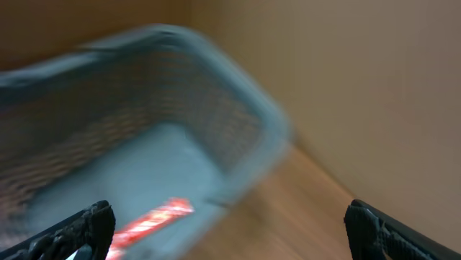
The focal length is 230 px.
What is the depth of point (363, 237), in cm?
8.3
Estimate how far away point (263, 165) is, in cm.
34.6
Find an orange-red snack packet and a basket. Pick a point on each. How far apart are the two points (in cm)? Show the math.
Orange-red snack packet: at (176, 209), depth ≈ 50.1 cm
Basket: at (141, 123), depth ≈ 55.9 cm
Difference across the image ≈ 20.9 cm
Depth difference = 55.9 - 50.1 = 5.8 cm
Distance = √(difference across the image² + depth difference²) = √(20.9² + 5.8²) = 21.7 cm
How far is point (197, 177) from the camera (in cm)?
55.0
